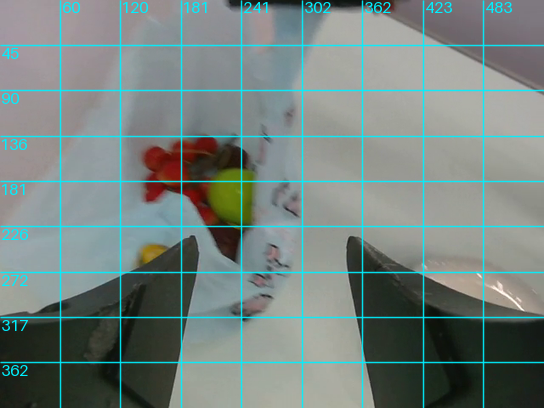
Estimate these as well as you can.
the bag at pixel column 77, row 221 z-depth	50.7 centimetres.
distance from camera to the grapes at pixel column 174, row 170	44.7 centimetres.
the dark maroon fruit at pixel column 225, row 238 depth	43.7 centimetres.
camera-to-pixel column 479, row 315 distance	6.5 centimetres.
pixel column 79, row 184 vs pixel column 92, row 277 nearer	Pixel column 92, row 277.
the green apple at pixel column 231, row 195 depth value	42.5 centimetres.
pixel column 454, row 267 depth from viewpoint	44.0 centimetres.
